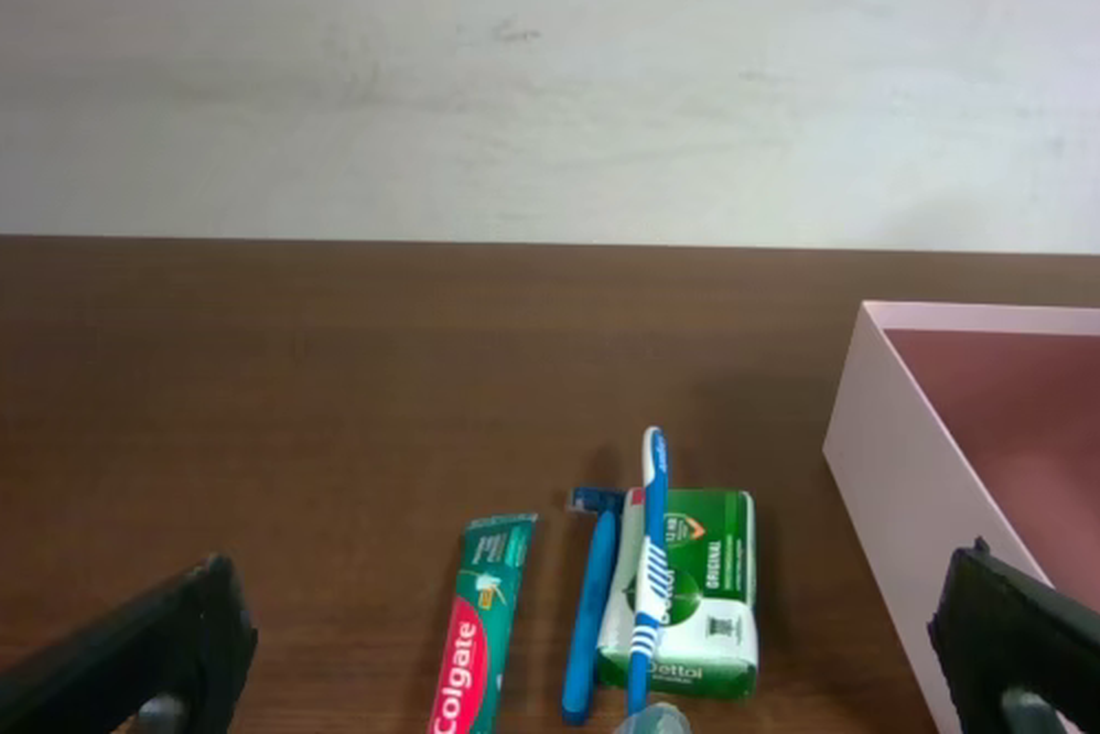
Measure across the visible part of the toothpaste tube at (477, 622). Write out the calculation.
True size ~ 2.3 cm
Opposite edges: (450, 617), (511, 629)
Apparent size = sqrt((511 - 450)**2 + (629 - 617)**2) = 62 px
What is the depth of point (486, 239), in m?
0.62
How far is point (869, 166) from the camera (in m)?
0.60
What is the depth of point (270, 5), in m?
0.52
